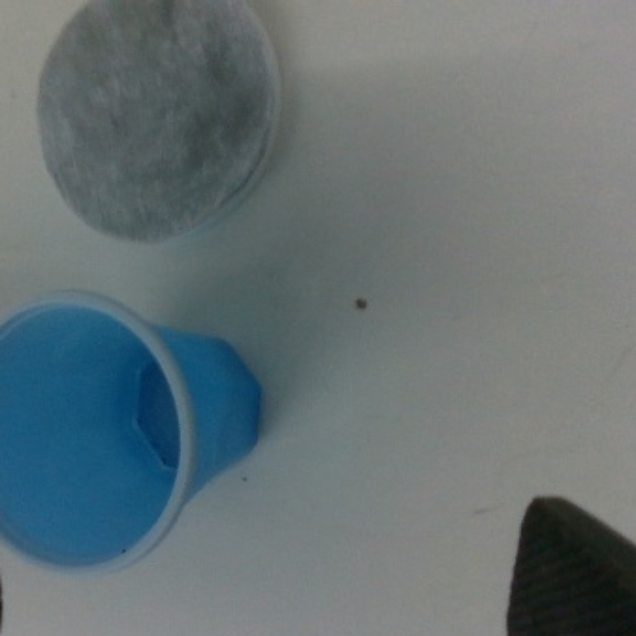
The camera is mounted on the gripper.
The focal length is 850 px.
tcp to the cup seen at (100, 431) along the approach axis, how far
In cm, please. About 13.1 centimeters
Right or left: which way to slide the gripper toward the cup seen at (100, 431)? Left
